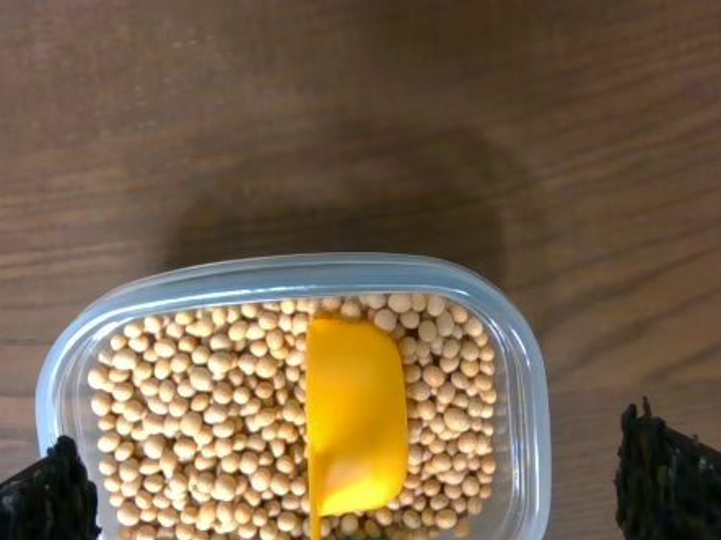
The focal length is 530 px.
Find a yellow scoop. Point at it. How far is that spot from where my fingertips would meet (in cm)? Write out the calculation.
Where the fingertips would meet: pixel (337, 483), depth ≈ 9.5 cm
Yellow scoop: pixel (355, 381), depth ≈ 16.6 cm
Ahead = object depth − fingertip depth = 16.6 − 9.5 = 7.1 cm
Right of the fingertips ≈ 0.6 cm
Down from the fingertips ≈ -0.6 cm
Total distance = √(ahead² + right² + down²) = √(7.1² + 0.6² + (-0.6)²) = 7.2 cm
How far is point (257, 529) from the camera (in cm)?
18.9
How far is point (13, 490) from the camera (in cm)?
7.5
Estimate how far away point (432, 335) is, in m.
0.174
